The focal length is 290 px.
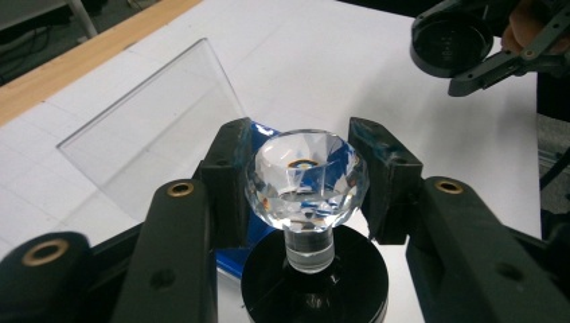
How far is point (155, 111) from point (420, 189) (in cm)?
19.6

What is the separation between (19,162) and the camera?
270 millimetres

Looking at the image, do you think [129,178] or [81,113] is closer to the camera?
[129,178]

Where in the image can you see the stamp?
[307,175]

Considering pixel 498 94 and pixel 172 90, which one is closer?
pixel 172 90

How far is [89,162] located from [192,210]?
151mm

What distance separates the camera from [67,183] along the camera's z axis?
0.843 feet

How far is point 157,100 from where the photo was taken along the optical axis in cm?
21.4

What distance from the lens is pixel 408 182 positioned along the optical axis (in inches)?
3.17

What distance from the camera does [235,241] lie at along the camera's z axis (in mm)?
86

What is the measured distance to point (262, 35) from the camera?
41.7 cm

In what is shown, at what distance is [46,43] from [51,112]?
1.698 metres

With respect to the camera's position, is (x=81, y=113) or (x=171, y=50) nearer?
(x=81, y=113)

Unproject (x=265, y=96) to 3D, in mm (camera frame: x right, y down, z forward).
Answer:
(-23, -76, 336)

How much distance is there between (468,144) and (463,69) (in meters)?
0.125

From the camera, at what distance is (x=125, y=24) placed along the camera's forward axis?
18.08 inches

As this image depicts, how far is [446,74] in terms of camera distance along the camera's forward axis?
204mm

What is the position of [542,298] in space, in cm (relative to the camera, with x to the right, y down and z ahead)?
(4.2, 2.2, 4.7)
